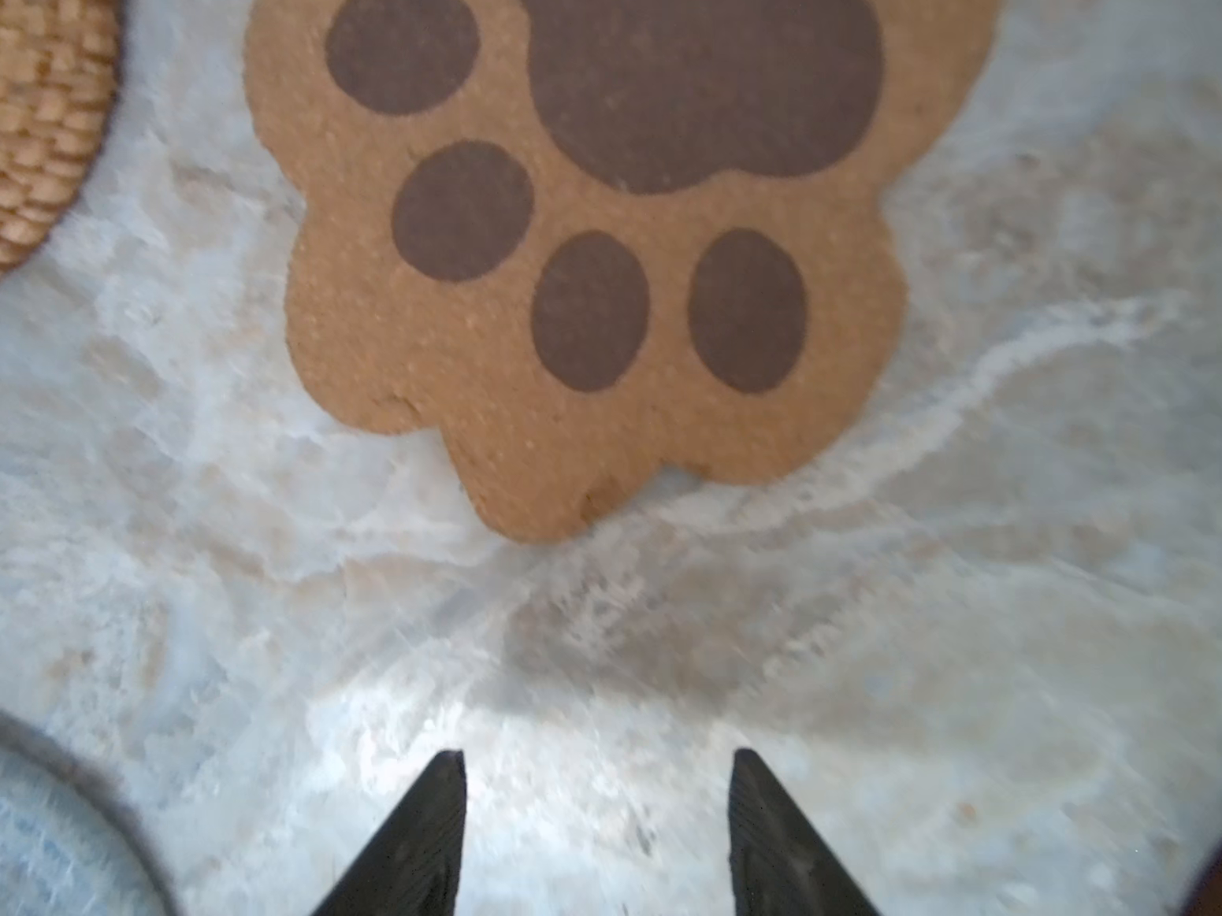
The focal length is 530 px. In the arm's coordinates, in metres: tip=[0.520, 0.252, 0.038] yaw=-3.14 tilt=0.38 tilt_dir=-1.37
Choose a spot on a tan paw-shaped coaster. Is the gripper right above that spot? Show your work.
Tan paw-shaped coaster: pixel (592, 162)
Where the gripper would land: (582, 744)
Gap right in the image ≈ 0.002 m
Gap up in the image ≈ 0.099 m
Image right, in the arm's axes = (cos(yaw), sin(yaw)) = (cos(-3.14), sin(-3.14)) = (-1.000, -0.002)
Image up, in the arm's axes = (-sin(yaw), cos(yaw)) = (0.002, -1.000)
Move = gap right * image right + gap up * image up = 0.002 * (-1.000, -0.002) + 0.099 * (0.002, -1.000) = (-0.002, -0.099) m
New position = tip + move = (0.520, 0.252) + (-0.002, -0.099) = (0.518, 0.153) m
Length of the move = sqrt((-0.002)^2 + (-0.099)^2) = 0.099 m
Lined up (within 0.02 m)? 0.099 >= 0.02, so no
